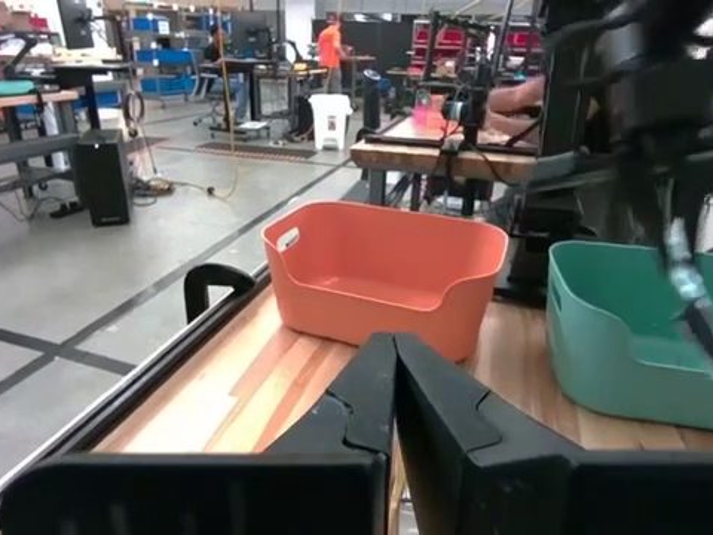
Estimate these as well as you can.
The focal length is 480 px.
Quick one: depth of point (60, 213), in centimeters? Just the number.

357.5

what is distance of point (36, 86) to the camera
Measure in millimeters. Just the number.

3461

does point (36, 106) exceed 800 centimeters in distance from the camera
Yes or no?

no

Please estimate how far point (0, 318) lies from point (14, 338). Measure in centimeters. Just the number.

23.1

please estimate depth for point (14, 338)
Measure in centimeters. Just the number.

210.2

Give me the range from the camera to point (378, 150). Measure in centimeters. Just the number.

176.9

